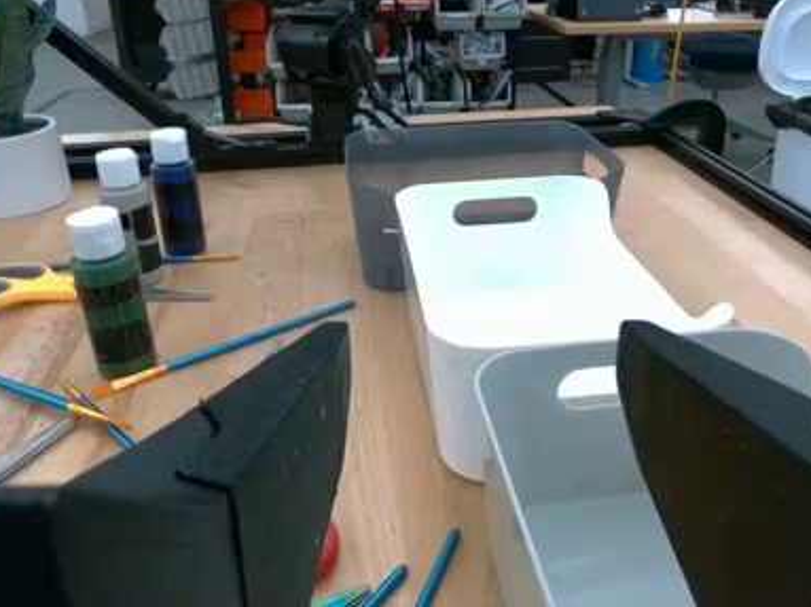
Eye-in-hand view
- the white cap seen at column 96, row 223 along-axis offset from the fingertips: 0.246 m
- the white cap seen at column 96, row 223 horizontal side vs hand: left
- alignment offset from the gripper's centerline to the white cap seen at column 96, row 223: 0.179 m left, then 0.069 m down
